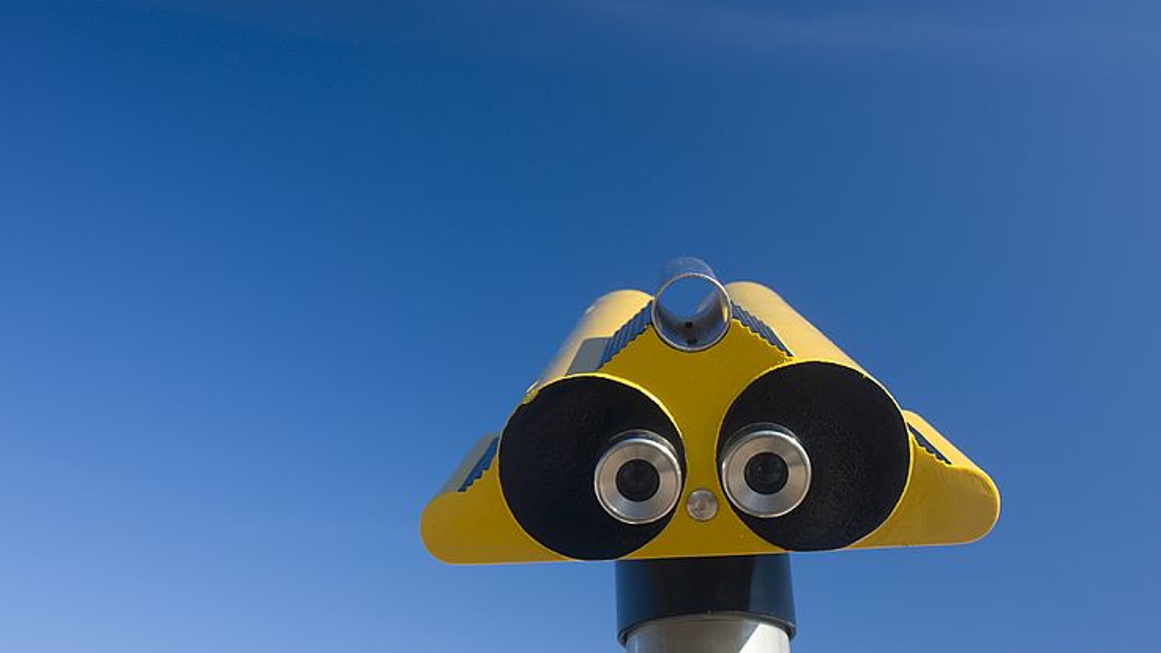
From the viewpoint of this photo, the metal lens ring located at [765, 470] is 0.770m away.
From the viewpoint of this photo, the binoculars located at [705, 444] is 0.776m away.
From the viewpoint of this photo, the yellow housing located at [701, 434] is 0.774m away.
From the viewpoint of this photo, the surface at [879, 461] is 0.767m away.
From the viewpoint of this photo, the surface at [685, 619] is 0.830m away.
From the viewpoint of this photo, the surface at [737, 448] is 0.761m away.
